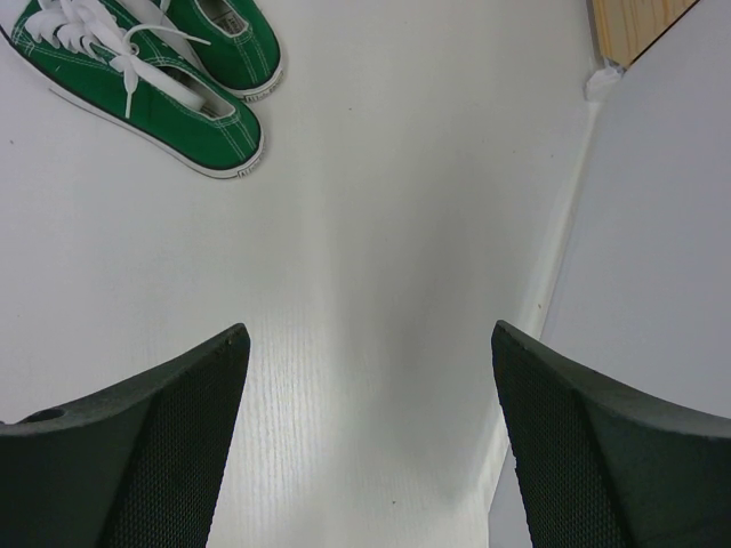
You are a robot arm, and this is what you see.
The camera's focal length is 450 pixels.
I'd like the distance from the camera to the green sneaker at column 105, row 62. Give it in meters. roughly 0.325 metres
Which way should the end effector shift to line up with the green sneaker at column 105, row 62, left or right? left
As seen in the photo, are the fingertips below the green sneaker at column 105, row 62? yes
